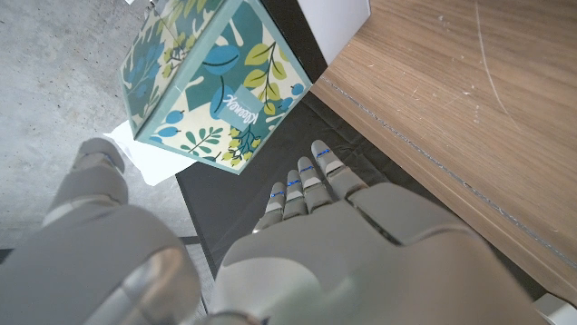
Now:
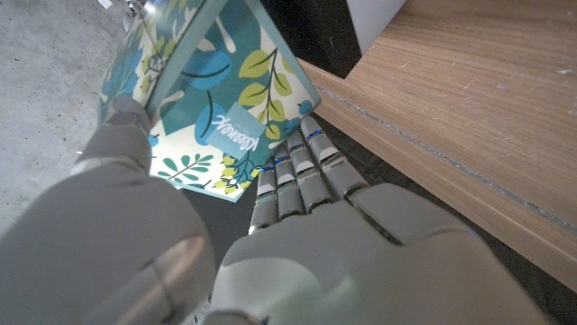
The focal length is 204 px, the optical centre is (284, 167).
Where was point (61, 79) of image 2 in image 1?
[49, 43]
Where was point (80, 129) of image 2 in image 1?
[73, 96]
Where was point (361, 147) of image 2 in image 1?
[348, 125]
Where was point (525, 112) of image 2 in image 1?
[451, 116]
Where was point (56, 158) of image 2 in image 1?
[52, 124]
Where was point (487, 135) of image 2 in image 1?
[433, 129]
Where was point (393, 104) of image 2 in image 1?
[368, 94]
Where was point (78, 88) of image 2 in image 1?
[68, 54]
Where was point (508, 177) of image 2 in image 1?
[450, 162]
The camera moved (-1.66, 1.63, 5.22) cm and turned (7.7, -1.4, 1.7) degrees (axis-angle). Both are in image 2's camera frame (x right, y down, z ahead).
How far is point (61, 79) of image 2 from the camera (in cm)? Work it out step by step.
Same point in image 1: (49, 43)
Lens distortion: small, but non-square pixels can throw off triangulation
Depth ≈ 72.1 cm
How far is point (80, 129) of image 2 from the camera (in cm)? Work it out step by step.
Same point in image 1: (73, 96)
Lens distortion: small, but non-square pixels can throw off triangulation
Depth ≈ 82.5 cm
